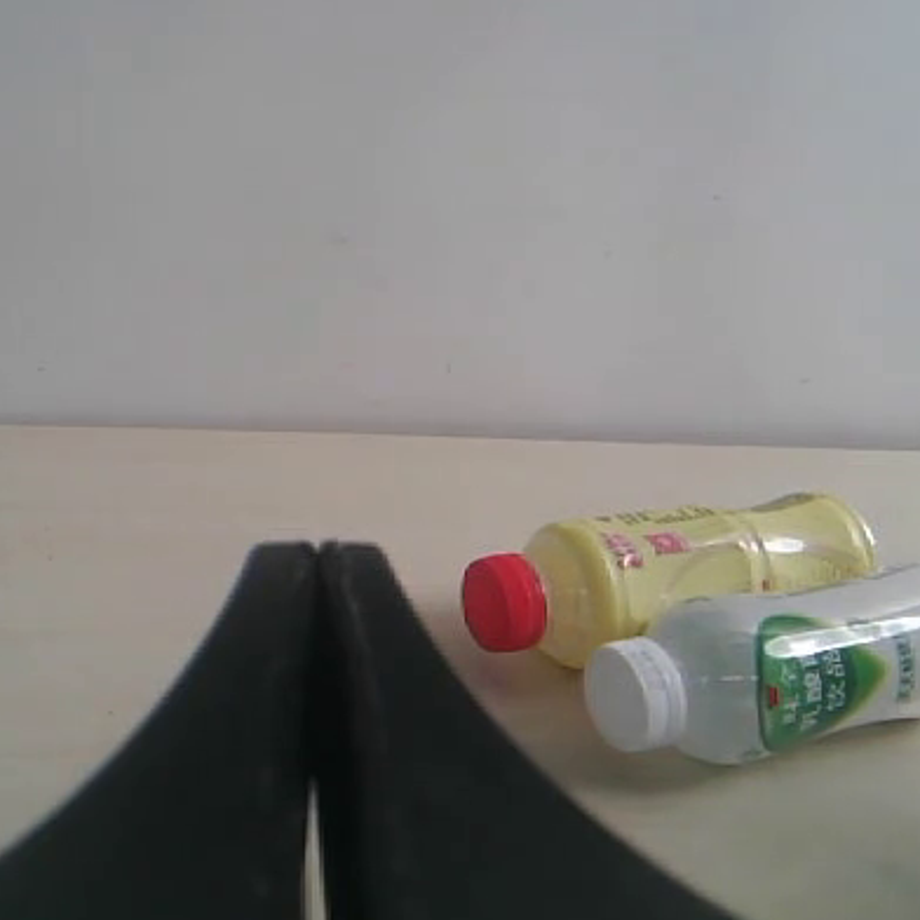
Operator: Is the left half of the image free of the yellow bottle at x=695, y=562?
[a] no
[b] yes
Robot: [b] yes
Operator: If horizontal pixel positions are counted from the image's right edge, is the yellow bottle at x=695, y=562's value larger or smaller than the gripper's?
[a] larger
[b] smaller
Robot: [b] smaller
